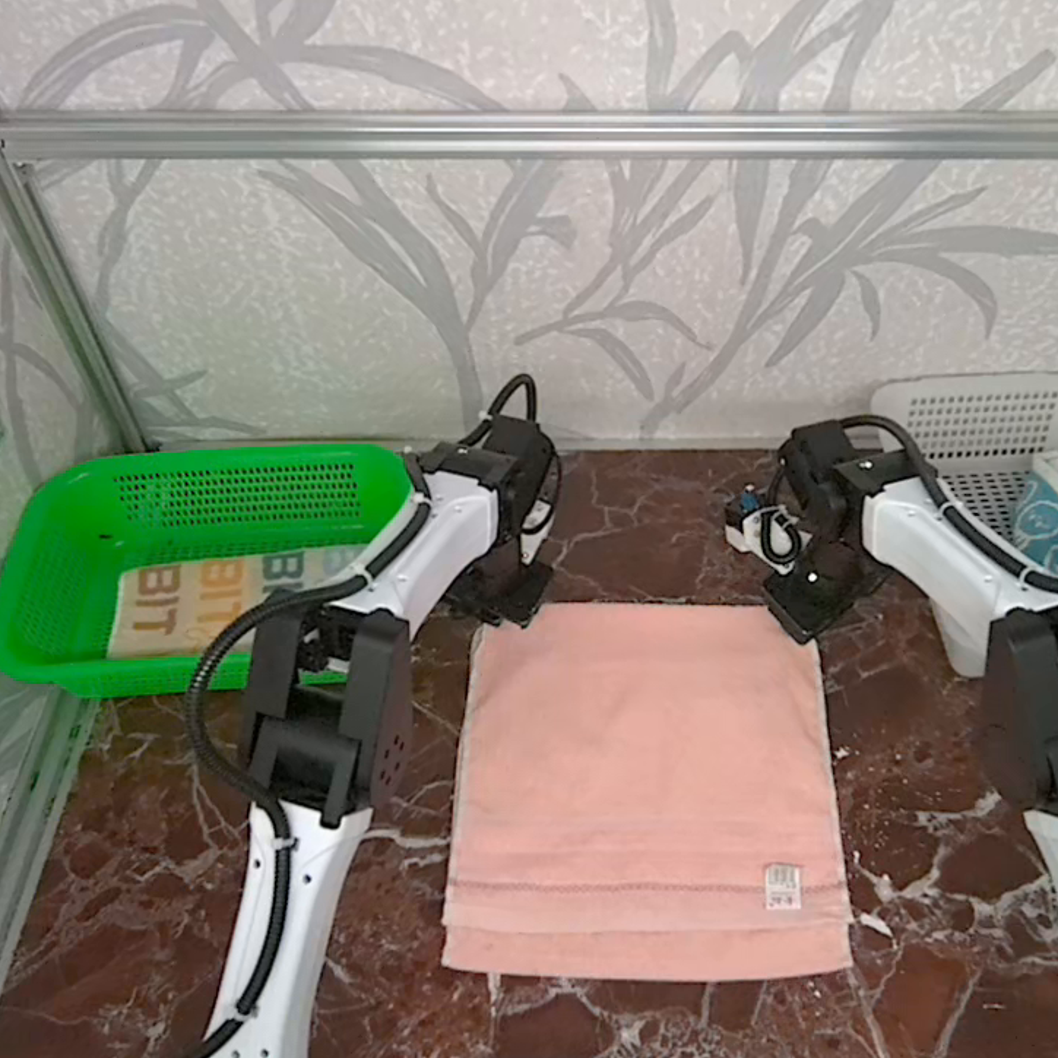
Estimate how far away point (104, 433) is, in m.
1.208
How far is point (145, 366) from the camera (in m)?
1.186
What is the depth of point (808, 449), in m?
0.920
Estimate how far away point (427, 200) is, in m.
1.042
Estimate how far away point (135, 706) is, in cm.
103.0
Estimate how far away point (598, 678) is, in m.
1.028
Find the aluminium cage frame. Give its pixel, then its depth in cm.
(28, 143), 95.5 cm
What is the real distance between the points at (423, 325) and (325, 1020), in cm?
68.8
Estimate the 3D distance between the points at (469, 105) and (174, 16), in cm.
25.3
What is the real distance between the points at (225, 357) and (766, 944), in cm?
82.4
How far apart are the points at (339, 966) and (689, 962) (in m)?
0.282
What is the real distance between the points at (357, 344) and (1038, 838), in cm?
83.7
